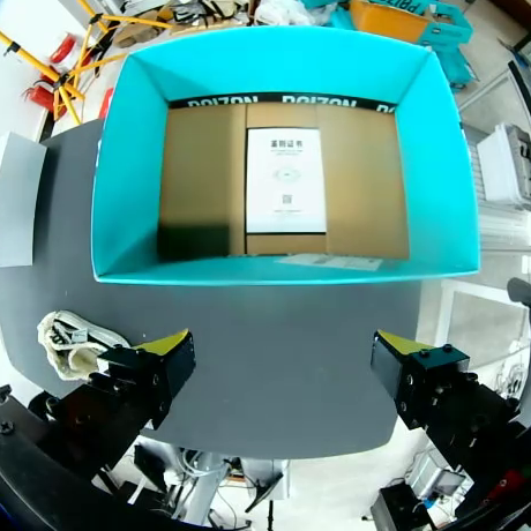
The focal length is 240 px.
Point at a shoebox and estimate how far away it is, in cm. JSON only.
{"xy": [271, 64], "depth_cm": 25.2}
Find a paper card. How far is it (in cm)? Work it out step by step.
Position in the image: (286, 180)
Edge pixels: (246, 181), (323, 181)
Size in the image = 323 - 246 = 77 px
True size ~ 11.3 cm
Distance from the camera = focal length * true size / size in the image = 240 * 11.3 / 77 = 35.2 cm
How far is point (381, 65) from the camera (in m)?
0.236
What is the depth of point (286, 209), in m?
0.345
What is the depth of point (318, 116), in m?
0.341
